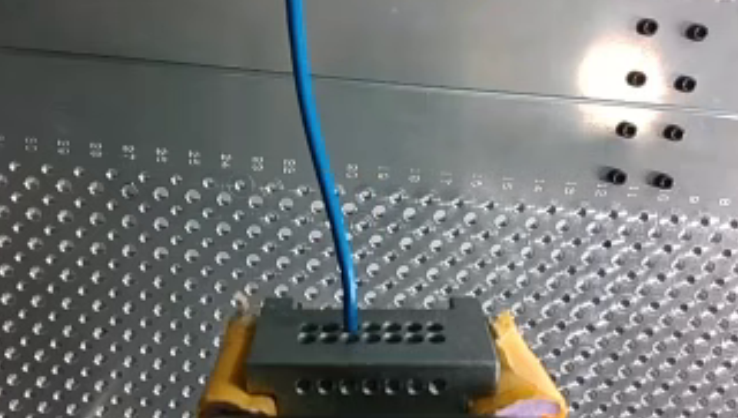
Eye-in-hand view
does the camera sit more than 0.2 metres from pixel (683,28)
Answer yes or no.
Yes.
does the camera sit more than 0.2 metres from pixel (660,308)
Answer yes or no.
Yes.
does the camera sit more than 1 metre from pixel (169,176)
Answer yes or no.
No.
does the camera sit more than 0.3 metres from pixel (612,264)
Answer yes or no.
Yes.
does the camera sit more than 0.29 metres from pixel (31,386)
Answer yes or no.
Yes.
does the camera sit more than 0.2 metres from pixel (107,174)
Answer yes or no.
Yes.
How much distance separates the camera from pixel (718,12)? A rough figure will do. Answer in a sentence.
Pixel (718,12) appears at a camera distance of 0.42 metres.
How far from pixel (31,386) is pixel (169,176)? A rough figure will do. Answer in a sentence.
As the crow flies, pixel (169,176) to pixel (31,386) is 0.18 metres.
